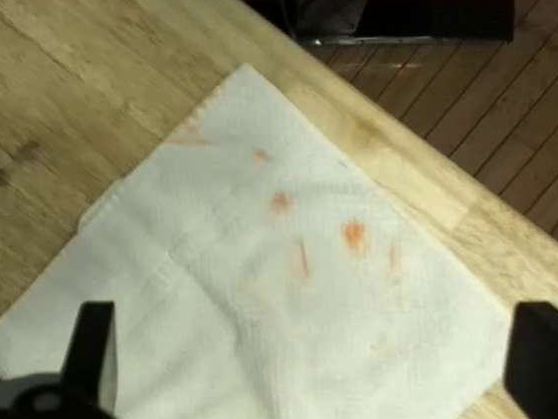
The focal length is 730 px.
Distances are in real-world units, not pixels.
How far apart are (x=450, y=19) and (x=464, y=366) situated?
1.02 meters

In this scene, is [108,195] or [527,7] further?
[527,7]

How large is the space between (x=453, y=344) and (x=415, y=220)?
8.6 centimetres

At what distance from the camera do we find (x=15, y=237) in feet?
1.66

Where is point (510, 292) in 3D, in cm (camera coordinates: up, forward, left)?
(-5.4, 49.8, -14.9)

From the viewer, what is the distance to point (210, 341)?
1.644ft

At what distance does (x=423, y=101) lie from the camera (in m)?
1.49

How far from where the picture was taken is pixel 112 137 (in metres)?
0.51

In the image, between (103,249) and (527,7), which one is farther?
(527,7)

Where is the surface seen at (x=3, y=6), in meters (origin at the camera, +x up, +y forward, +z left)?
(0.146, 0.509, 0.198)

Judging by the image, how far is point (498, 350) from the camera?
1.640 feet

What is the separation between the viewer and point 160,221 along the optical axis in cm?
50.3

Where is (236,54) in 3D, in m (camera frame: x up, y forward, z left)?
(0.106, 0.506, 0.030)

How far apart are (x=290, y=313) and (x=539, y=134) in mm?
1117

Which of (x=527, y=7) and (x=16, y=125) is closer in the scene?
(x=16, y=125)

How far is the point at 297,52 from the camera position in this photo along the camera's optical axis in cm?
50.7

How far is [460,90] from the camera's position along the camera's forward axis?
1.49 m

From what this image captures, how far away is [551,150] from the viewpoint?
1.49m

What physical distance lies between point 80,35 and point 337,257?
238mm

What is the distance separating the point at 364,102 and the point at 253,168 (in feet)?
0.28

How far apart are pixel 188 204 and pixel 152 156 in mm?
42
